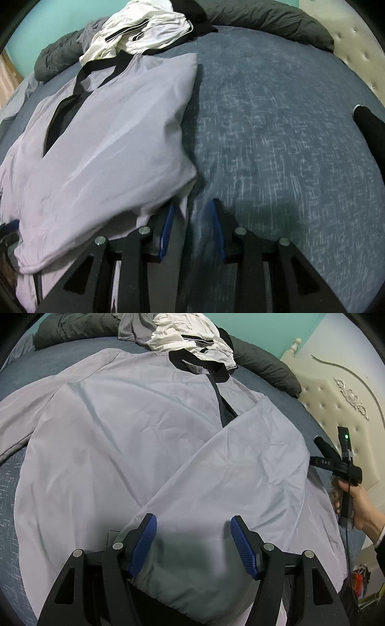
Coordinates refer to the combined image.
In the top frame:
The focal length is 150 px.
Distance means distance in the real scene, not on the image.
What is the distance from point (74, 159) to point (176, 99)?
0.474ft

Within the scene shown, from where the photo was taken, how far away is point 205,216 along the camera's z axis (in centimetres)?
11.9

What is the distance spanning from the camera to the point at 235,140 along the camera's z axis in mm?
152

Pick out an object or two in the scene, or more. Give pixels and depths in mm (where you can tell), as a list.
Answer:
- dark grey quilt (276, 18)
- mottled blue sheet (276, 120): 161 mm

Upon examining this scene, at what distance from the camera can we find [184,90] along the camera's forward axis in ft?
0.528

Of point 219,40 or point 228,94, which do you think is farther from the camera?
point 219,40

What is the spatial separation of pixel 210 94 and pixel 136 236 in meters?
0.193

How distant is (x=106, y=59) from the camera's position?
0.869ft

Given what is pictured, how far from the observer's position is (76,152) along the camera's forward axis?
14.5 cm

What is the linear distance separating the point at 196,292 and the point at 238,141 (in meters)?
0.151

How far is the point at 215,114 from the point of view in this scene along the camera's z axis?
0.561 feet

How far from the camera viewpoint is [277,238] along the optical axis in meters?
0.102

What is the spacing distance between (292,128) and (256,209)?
0.382 ft

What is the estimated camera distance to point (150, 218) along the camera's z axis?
0.093 meters

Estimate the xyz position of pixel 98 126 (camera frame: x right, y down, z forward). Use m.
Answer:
(-0.123, -0.050, 0.161)

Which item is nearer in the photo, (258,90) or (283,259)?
(283,259)

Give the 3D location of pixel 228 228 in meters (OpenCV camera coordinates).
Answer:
(0.022, 0.039, 0.083)

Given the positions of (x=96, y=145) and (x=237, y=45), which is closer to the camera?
(x=96, y=145)
